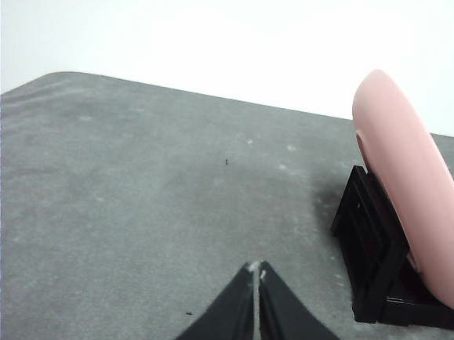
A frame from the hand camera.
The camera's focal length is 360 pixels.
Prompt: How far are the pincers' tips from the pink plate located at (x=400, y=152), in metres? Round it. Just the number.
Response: 0.13

